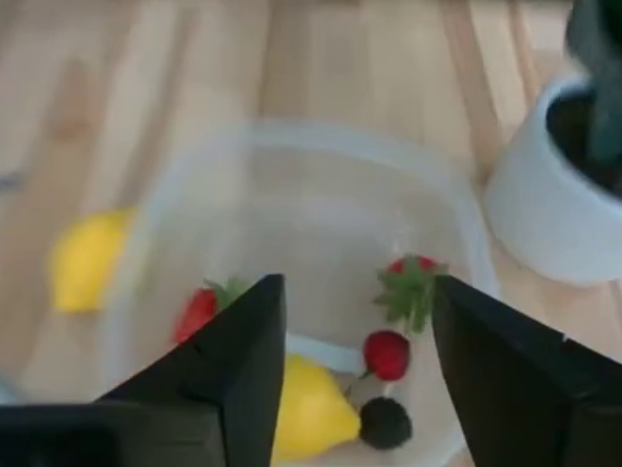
> Is there more horizontal room between the white plant pot located at (604, 188) and the left edge of the photo than between it and the right edge?
yes
> If the camera pans left, does the white plant pot located at (604, 188) leave the frame later or earlier than whatever is at the centre right now?
earlier
